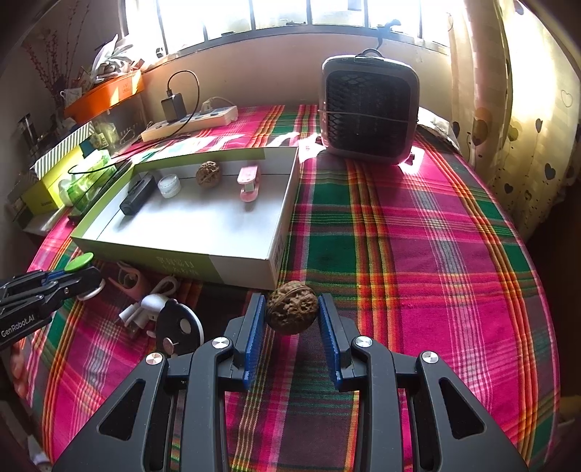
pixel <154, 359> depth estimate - 6.3 centimeters
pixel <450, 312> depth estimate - 12.4 centimeters
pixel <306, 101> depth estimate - 48.3 centimeters
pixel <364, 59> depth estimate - 16.7 centimeters
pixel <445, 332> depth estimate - 11.5 centimeters
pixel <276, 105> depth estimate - 50.2 centimeters
